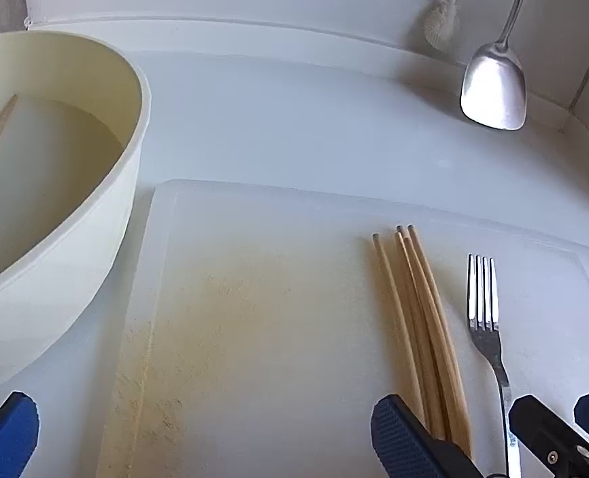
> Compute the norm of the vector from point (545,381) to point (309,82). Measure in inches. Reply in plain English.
A string stretched from point (545,381) to point (309,82) would measure 13.5 in.
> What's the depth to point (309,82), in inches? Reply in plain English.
In camera coordinates, point (309,82) has a depth of 16.2 in.
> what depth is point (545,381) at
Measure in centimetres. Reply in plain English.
In this image, the depth of point (545,381) is roughly 20.6 cm.
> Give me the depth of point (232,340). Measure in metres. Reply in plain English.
Relative to the camera, point (232,340) sits at a depth of 0.183 m.
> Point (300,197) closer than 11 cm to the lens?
No.
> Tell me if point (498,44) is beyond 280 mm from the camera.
Yes.
